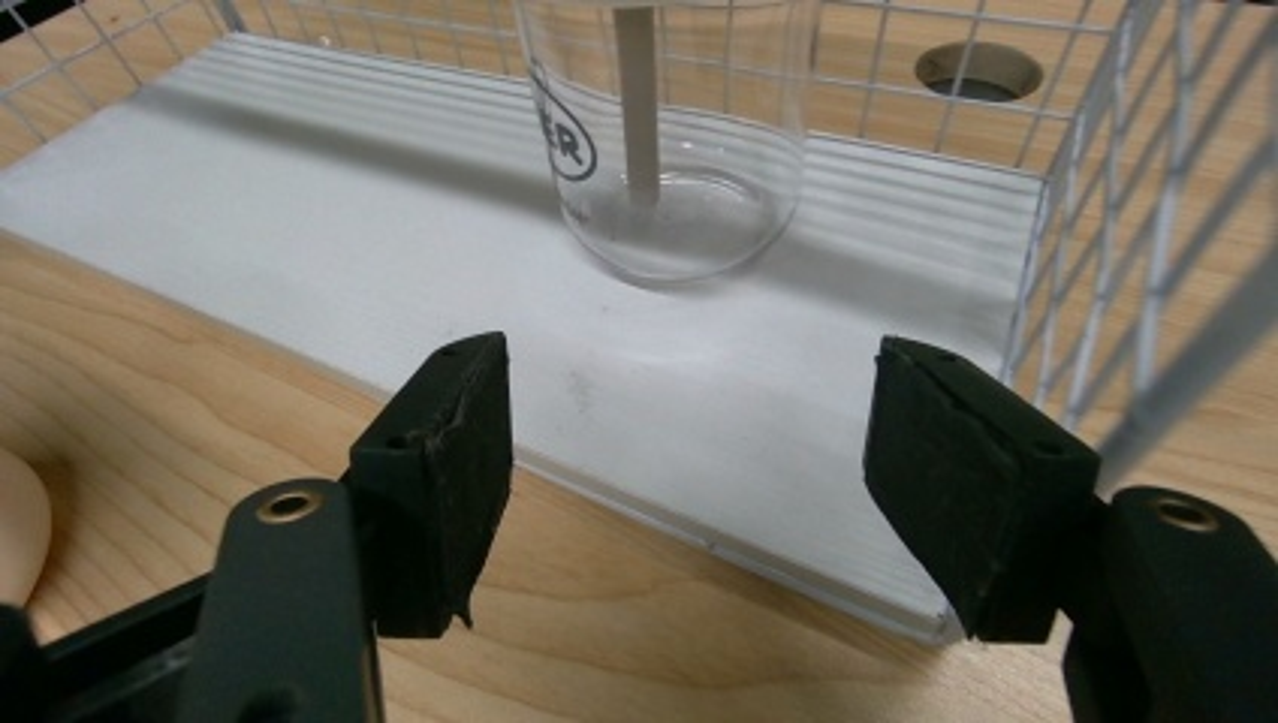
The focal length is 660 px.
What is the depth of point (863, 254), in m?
0.193
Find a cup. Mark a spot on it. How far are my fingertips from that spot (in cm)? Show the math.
Where the fingertips would meet: pixel (689, 399), depth ~ 11.2 cm
Cup: pixel (667, 79), depth ~ 14.0 cm
Ahead = object depth - fingertip depth = 14.0 - 11.2 = 2.8 cm
Right of the fingertips ~ -0.2 cm
Down from the fingertips ~ -6.7 cm
Straight-line distance = sqrt(ahead**2 + right**2 + down**2) = sqrt(2.8**2 + (-0.2)**2 + (-6.7)**2) = 7.3 cm
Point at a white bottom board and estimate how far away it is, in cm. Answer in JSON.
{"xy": [308, 188], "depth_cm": 24.6}
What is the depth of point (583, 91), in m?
0.145
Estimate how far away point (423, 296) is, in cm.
20.3
